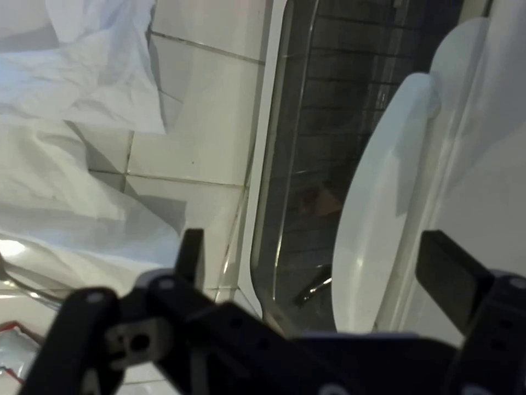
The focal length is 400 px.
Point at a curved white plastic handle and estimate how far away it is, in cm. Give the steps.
Location: (375, 212)
Opposite edges: (348, 192), (407, 209)
Apparent size = sqrt((407 - 348)^2 + (209 - 192)^2) = 61 px
True size ≈ 2.6 cm
Distance = focal length * true size / apparent size = 400 * 2.6 / 61 = 17.0 cm
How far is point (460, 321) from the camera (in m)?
0.13
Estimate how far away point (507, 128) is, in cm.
16.2
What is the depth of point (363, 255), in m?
0.18
